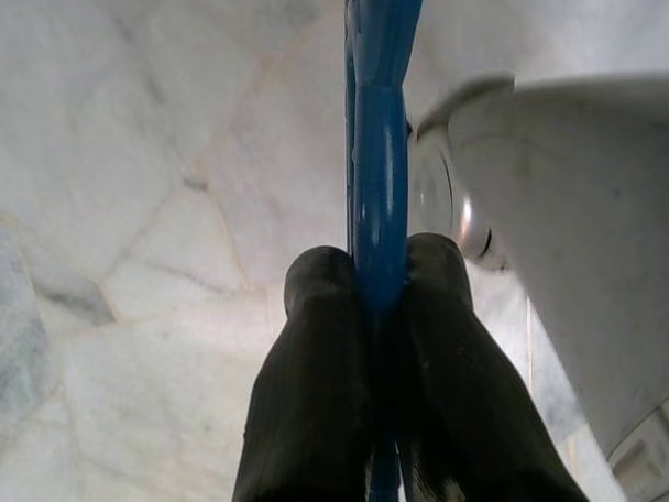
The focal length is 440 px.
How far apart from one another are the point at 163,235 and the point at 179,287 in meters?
0.08

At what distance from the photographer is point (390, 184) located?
0.240 feet

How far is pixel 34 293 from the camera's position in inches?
24.35

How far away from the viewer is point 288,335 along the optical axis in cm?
6.9

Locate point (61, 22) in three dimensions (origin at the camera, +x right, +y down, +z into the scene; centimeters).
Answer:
(-34.0, -28.4, 53.9)

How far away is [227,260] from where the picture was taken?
1.946 ft

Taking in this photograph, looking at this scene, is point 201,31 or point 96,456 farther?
point 96,456

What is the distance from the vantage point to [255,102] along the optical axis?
549 mm

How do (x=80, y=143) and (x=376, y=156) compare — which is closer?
(x=376, y=156)

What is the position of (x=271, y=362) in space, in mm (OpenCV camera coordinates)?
(-10, 17, 68)

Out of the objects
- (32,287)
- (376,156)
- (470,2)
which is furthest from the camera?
(32,287)

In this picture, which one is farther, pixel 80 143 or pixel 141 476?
pixel 141 476

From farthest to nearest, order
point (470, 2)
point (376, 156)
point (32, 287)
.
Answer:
1. point (32, 287)
2. point (470, 2)
3. point (376, 156)

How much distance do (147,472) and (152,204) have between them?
0.41 meters

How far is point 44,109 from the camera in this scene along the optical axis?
1.843 feet

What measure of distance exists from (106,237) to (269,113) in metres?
0.28

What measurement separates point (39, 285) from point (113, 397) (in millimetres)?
194

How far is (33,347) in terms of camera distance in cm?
63.3

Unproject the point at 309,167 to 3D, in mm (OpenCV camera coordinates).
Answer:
(-32, -106, 563)

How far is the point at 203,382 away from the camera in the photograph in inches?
25.04

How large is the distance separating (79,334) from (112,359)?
0.06 meters

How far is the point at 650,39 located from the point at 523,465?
25.50 inches

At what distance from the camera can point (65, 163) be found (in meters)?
0.57
